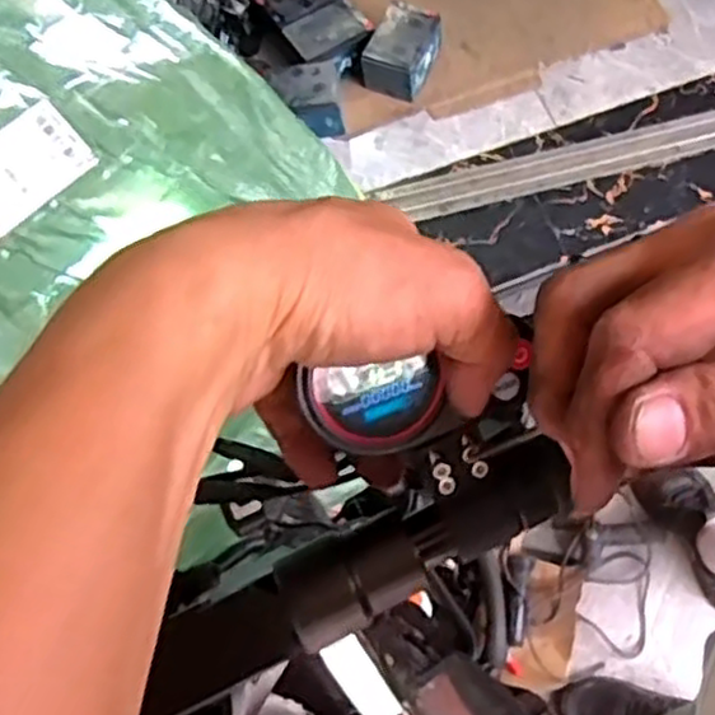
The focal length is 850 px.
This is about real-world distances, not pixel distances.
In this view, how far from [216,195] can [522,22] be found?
0.974 metres

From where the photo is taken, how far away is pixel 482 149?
1518 millimetres

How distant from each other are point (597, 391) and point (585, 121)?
1.420 m

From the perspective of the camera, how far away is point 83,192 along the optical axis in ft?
2.858

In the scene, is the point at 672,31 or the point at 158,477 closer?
the point at 158,477

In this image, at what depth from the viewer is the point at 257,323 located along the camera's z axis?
0.779 feet

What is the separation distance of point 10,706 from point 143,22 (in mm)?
786

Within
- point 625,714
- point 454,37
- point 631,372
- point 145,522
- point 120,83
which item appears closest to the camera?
point 145,522

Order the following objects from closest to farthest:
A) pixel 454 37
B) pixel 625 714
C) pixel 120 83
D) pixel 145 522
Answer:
pixel 145 522, pixel 120 83, pixel 625 714, pixel 454 37

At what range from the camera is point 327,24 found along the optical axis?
1530 mm

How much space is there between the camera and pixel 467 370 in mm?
283

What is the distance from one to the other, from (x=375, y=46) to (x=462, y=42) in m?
0.190

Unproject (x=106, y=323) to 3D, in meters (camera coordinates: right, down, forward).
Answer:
(-0.055, -0.008, 0.204)

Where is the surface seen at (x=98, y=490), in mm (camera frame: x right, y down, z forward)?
(-51, 26, 188)

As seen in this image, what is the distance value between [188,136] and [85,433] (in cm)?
76.2

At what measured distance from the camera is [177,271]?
0.698ft

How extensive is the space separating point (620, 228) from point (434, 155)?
1.181 ft

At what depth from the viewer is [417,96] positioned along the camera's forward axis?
158.7 cm

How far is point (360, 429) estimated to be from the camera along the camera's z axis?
311 mm

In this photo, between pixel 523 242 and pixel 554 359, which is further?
pixel 523 242

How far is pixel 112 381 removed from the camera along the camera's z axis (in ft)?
0.655

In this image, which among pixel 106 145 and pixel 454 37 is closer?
pixel 106 145

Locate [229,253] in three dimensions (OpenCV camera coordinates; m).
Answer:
(-0.032, -0.027, 0.225)
